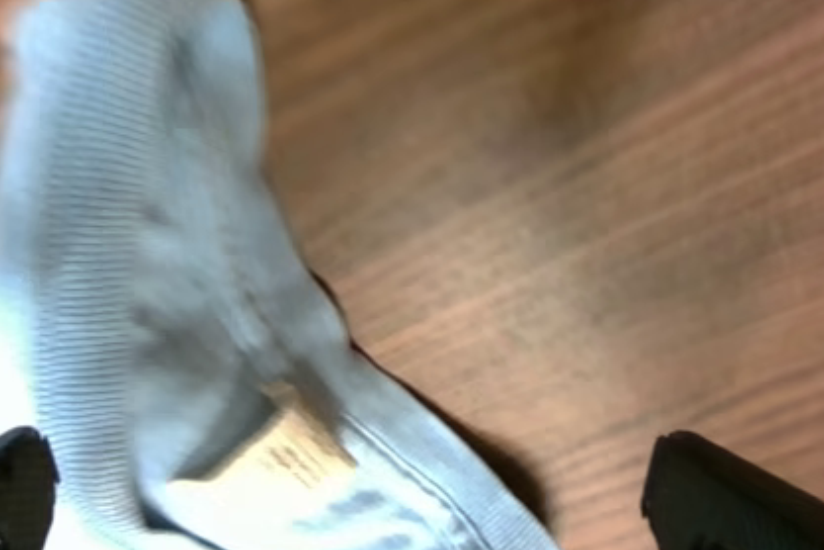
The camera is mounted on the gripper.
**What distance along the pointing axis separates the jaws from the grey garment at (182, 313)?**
5.3 centimeters

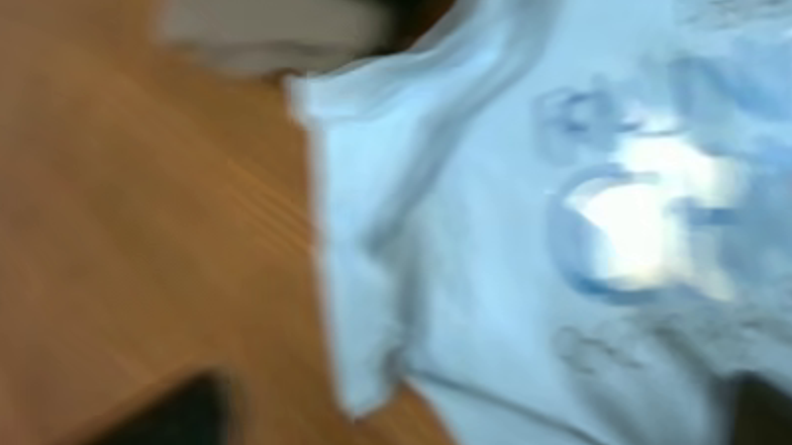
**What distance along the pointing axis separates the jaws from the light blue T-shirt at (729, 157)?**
16.5 centimeters

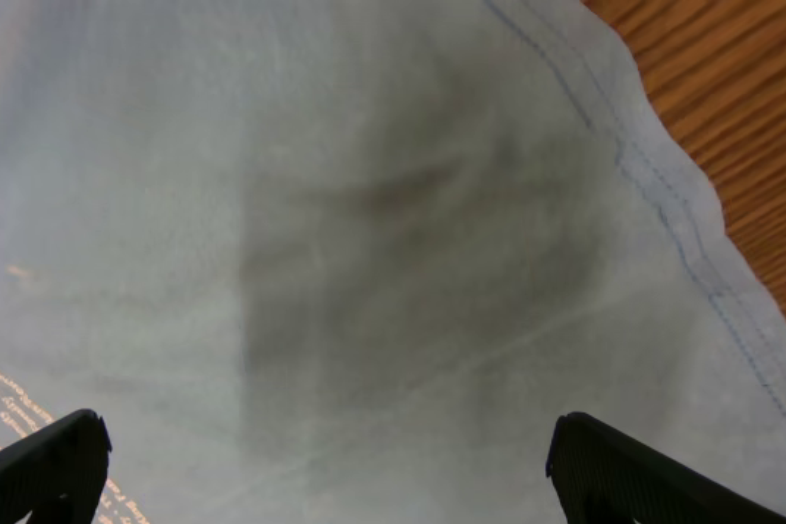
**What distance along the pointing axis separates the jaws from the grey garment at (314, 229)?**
7.9 centimeters

